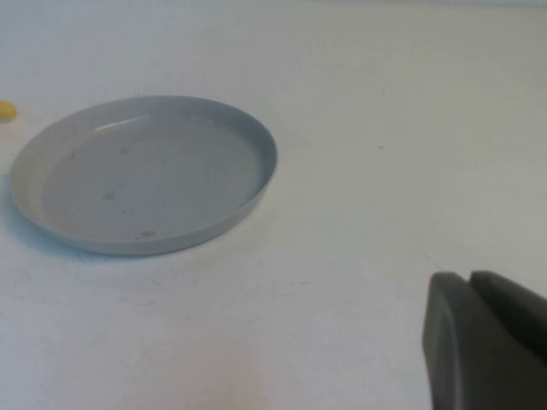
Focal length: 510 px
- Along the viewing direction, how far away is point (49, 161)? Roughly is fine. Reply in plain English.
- About 39 centimeters.
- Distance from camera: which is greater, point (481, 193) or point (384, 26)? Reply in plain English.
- The farther one is point (384, 26).
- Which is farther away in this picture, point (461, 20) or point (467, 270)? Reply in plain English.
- I'd go with point (461, 20).
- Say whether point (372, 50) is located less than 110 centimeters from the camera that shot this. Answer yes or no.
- Yes
